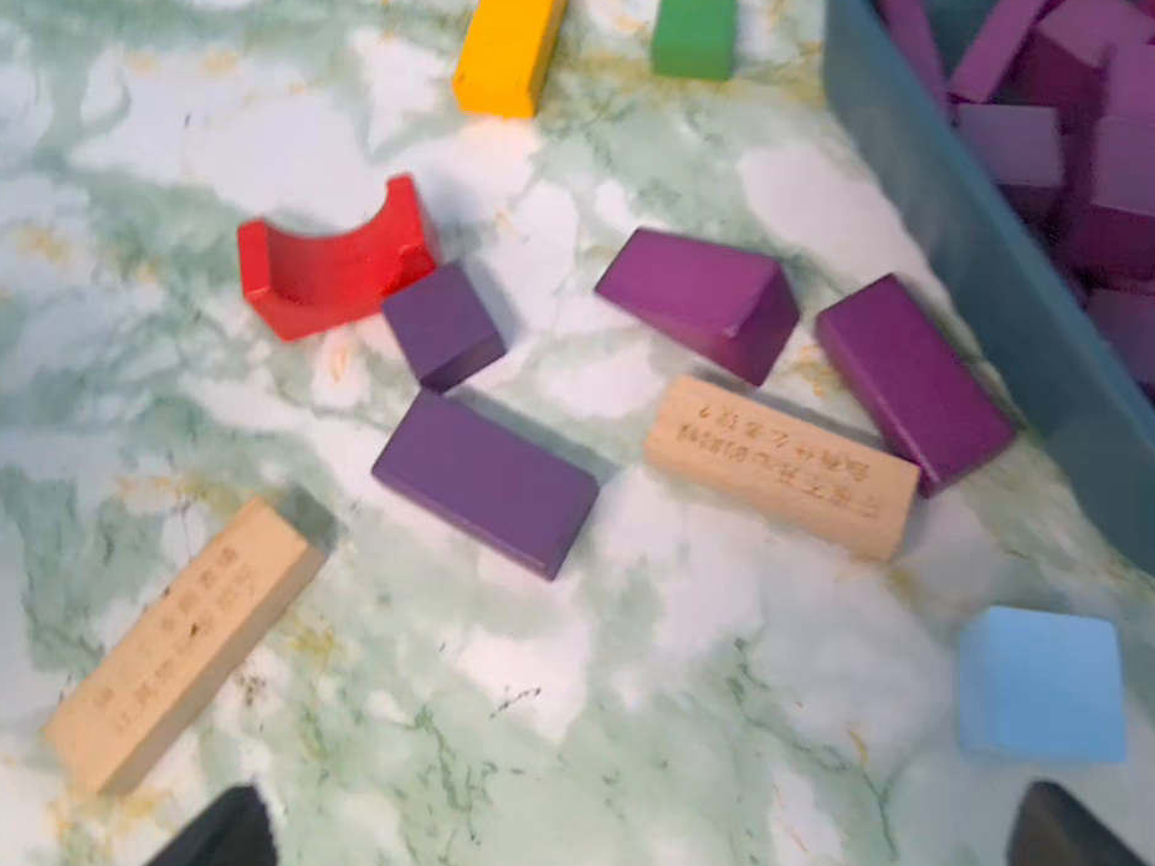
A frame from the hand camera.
> If you widened the canvas to add room next to the long purple brick at (x=709, y=293) on the side away from the purple bar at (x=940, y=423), which edge would you extend, right or left?
(1) right
(2) left
2
> Leave the rightmost of the two items and take the other. Which one gets taken, the long purple brick at (x=709, y=293) or the purple bar?
(1) the long purple brick
(2) the purple bar
1
